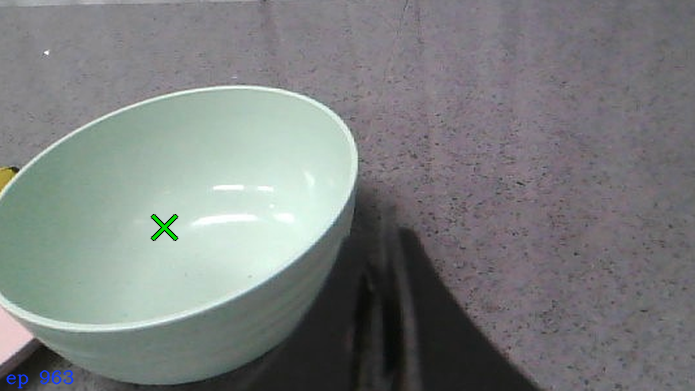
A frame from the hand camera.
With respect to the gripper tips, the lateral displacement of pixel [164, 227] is 5.5 inches left.
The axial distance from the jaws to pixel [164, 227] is 10.8 inches.
